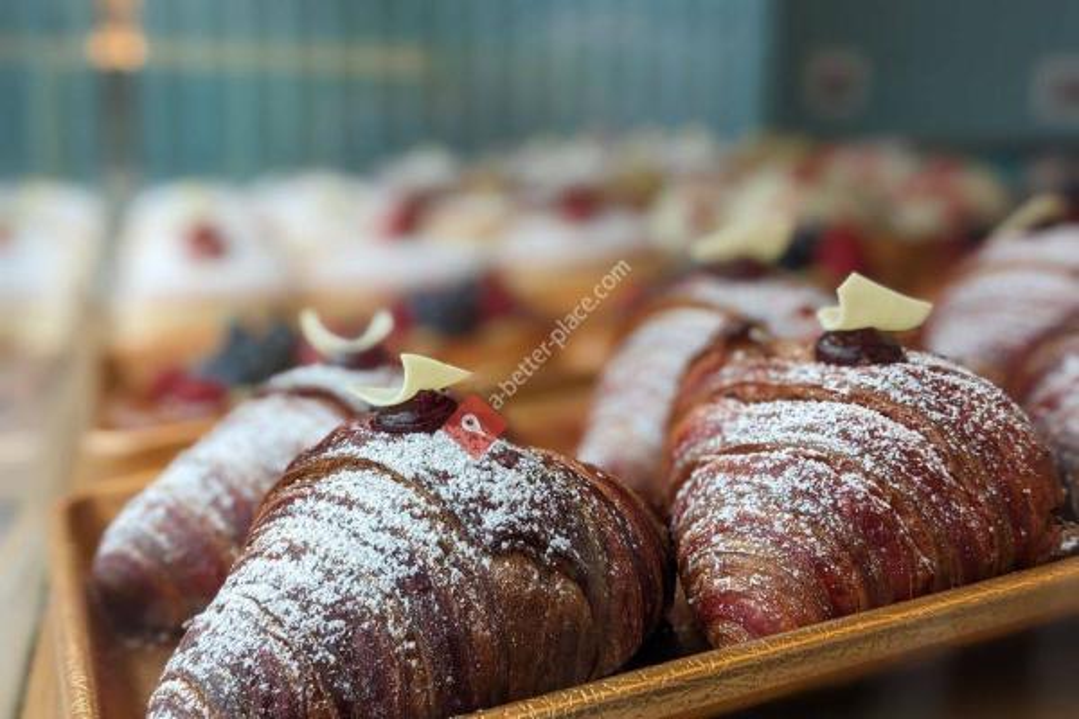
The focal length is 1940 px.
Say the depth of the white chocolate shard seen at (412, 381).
0.501 metres
